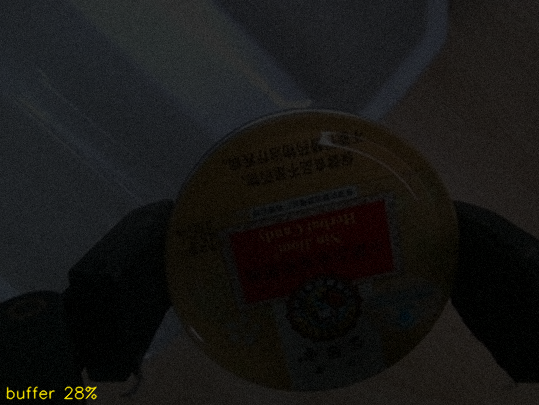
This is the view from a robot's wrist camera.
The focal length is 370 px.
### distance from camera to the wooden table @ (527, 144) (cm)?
25.5 centimeters

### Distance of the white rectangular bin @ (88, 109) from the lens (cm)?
23.7 centimeters

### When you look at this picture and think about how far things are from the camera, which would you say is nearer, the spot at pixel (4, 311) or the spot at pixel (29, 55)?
the spot at pixel (4, 311)

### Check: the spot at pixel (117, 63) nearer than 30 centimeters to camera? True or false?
true

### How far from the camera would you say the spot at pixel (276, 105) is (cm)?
24.2 centimeters

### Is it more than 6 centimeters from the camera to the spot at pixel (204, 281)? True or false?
true

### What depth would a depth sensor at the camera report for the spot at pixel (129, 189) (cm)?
24.5 centimeters

